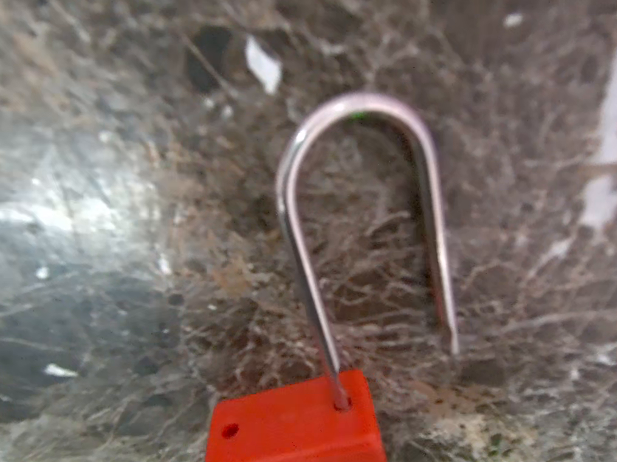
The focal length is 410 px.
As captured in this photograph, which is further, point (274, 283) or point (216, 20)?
point (274, 283)

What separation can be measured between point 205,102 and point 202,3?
14mm

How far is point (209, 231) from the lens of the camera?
0.08 m

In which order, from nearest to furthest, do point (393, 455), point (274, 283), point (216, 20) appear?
point (216, 20) → point (274, 283) → point (393, 455)

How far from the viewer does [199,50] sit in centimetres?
6.7

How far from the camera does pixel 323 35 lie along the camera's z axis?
0.222 feet

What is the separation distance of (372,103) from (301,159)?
14 millimetres

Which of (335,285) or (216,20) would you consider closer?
(216,20)

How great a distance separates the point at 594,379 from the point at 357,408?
2.57 inches

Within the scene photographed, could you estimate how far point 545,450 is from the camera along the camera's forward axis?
117mm

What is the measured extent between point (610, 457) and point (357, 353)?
0.288 feet

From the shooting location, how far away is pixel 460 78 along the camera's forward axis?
0.237ft

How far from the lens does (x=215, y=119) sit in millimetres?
72

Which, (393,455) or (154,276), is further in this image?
(393,455)

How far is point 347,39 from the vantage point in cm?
6.8

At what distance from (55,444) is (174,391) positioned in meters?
0.04

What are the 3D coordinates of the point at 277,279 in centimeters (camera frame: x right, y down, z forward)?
(-0.7, 1.0, 8.6)

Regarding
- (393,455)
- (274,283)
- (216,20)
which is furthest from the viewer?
(393,455)

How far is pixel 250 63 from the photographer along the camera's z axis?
68 mm

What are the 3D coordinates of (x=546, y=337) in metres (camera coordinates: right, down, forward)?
(0.056, 0.024, 0.098)

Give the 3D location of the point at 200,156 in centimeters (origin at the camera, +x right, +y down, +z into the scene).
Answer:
(-2.0, -1.2, 7.4)

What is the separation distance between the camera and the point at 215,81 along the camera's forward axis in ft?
0.23

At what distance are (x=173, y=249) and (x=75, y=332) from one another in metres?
0.03
